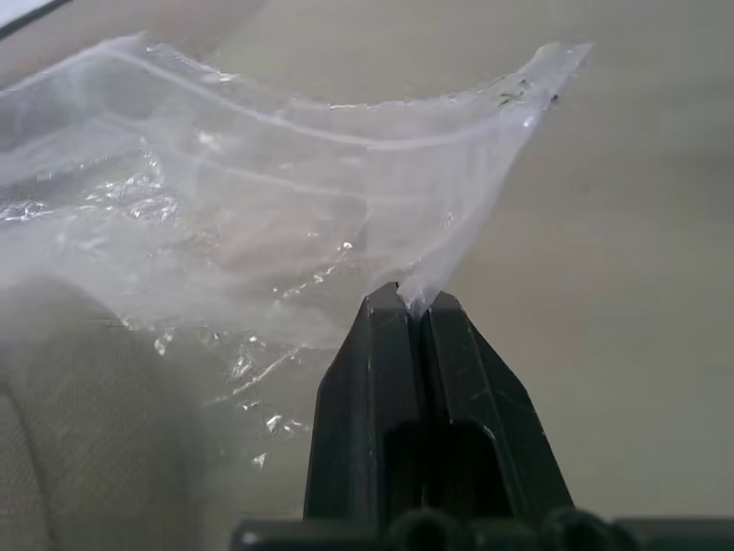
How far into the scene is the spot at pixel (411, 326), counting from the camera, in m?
Maybe 0.075 meters.
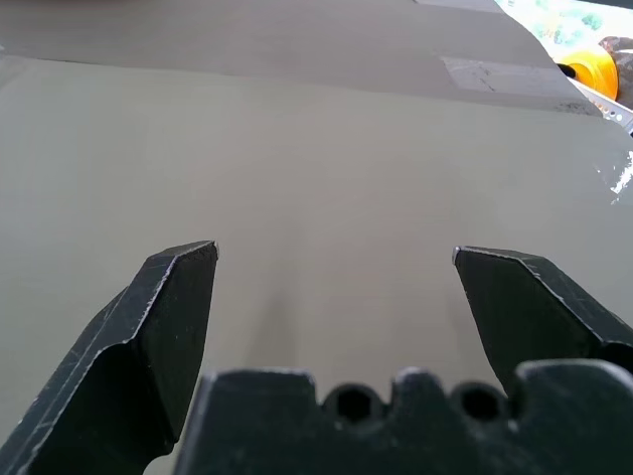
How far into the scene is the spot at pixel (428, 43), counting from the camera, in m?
Maybe 0.342 meters.
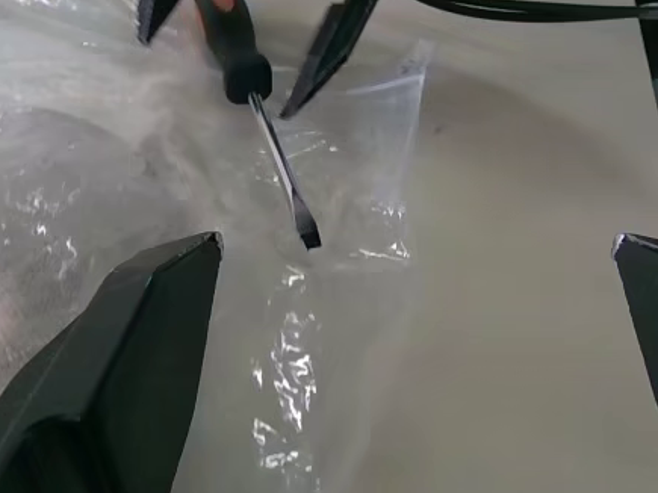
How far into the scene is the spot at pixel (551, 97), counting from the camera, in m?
Maybe 0.290 meters.
